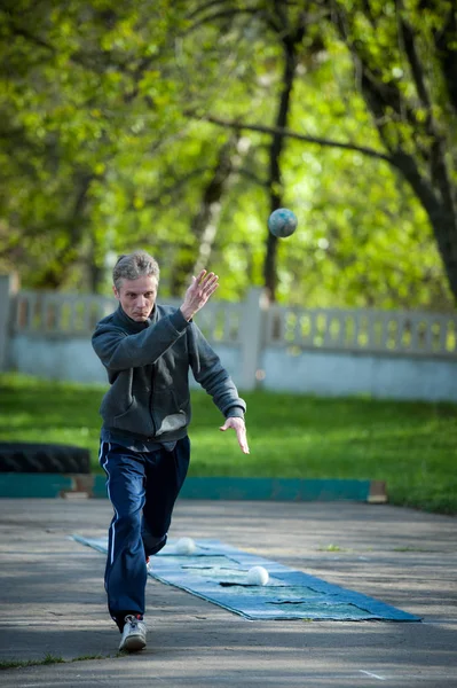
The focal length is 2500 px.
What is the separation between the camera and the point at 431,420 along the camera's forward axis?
3606 centimetres

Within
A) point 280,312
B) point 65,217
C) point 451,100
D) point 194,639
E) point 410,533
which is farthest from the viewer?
point 65,217

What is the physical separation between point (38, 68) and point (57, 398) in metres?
6.73

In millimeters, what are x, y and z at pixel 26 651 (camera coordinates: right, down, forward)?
(-883, 1347, 10937)

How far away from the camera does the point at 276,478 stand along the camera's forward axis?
76.0 feet

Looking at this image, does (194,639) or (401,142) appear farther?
(401,142)

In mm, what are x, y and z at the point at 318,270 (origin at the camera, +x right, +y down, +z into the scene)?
(2883, -2354, 79562)

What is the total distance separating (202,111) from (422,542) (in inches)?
768

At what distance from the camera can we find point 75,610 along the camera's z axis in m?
12.9

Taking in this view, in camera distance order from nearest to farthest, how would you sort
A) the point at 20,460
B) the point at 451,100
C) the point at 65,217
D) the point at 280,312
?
the point at 20,460, the point at 451,100, the point at 280,312, the point at 65,217

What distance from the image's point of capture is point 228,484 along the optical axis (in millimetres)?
22781

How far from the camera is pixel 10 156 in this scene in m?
55.3

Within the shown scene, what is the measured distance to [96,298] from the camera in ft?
159

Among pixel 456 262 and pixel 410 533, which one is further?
pixel 456 262

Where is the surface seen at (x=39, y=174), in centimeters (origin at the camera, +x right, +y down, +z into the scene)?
(-418, -374, 5528)

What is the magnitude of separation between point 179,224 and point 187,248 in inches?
313

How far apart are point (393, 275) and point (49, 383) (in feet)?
92.3

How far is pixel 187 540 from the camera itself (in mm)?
16484

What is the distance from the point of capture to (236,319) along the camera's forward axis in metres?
46.5

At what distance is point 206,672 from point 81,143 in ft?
121

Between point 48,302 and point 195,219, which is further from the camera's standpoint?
point 195,219

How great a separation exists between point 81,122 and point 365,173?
28.0 meters

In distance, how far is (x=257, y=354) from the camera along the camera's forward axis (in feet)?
149
